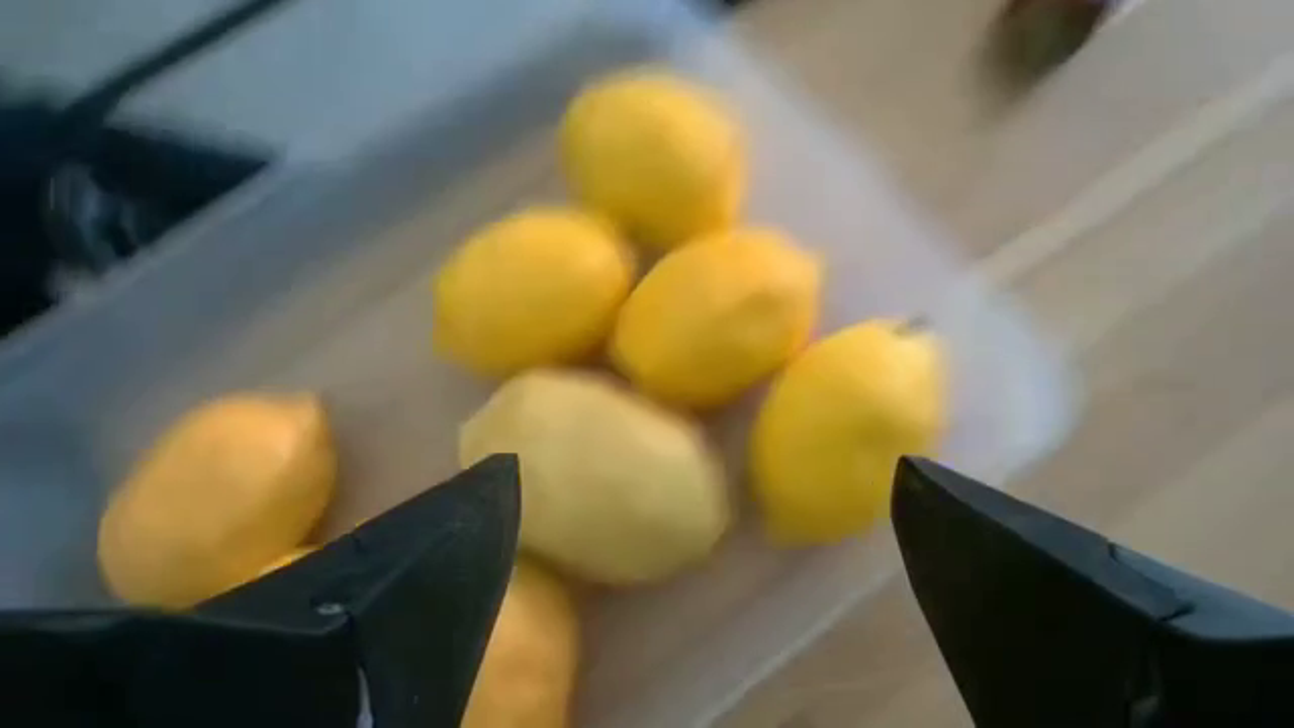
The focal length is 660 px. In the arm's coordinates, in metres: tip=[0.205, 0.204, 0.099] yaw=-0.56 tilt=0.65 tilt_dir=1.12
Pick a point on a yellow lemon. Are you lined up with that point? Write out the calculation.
Yellow lemon: at (522, 688)
Where the gripper would land if it went straight down: (713, 517)
Error right in the image ≈ -0.050 m
Error up in the image ≈ -0.042 m
Image right, in the arm's axes = (cos(yaw), sin(yaw)) = (cos(-0.56), sin(-0.56)) = (0.847, -0.531)
Image up, in the arm's axes = (-sin(yaw), cos(yaw)) = (0.531, 0.847)
Move = error right × image right + error up × image up = -0.050 × (0.847, -0.531) + (-0.042) × (0.531, 0.847) = (-0.065, -0.009) m
Target = tip + move = (0.205, 0.204) + (-0.065, -0.009) = (0.140, 0.195) m
Distance to move = √((-0.065)² + (-0.009)²) = 0.066 m
Lined up (within 0.02 m)? 0.066 ≥ 0.02, so no
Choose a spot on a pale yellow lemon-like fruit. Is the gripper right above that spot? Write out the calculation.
Pale yellow lemon-like fruit: at (720, 306)
Where the gripper would land if it went straight down: (713, 517)
Error right in the image ≈ 0.004 m
Error up in the image ≈ 0.058 m
Image right, in the arm's axes = (cos(yaw), sin(yaw)) = (cos(-0.56), sin(-0.56)) = (0.847, -0.531)
Image up, in the arm's axes = (-sin(yaw), cos(yaw)) = (0.531, 0.847)
Move = error right × image right + error up × image up = 0.004 × (0.847, -0.531) + 0.058 × (0.531, 0.847) = (0.034, 0.047) m
Target = tip + move = (0.205, 0.204) + (0.034, 0.047) = (0.239, 0.251) m
Distance to move = √(0.034² + 0.047²) = 0.058 m
Lined up (within 0.02 m)? 0.058 ≥ 0.02, so no
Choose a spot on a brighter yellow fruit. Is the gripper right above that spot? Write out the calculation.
Brighter yellow fruit: at (532, 284)
Where the gripper would land if it went straight down: (713, 517)
Error right in the image ≈ -0.052 m
Error up in the image ≈ 0.068 m
Image right, in the arm's axes = (cos(yaw), sin(yaw)) = (cos(-0.56), sin(-0.56)) = (0.847, -0.531)
Image up, in the arm's axes = (-sin(yaw), cos(yaw)) = (0.531, 0.847)
Move = error right × image right + error up × image up = -0.052 × (0.847, -0.531) + 0.068 × (0.531, 0.847) = (-0.008, 0.085) m
Target = tip + move = (0.205, 0.204) + (-0.008, 0.085) = (0.197, 0.289) m
Distance to move = √((-0.008)² + 0.085²) = 0.085 m
Lined up (within 0.02 m)? 0.085 ≥ 0.02, so no
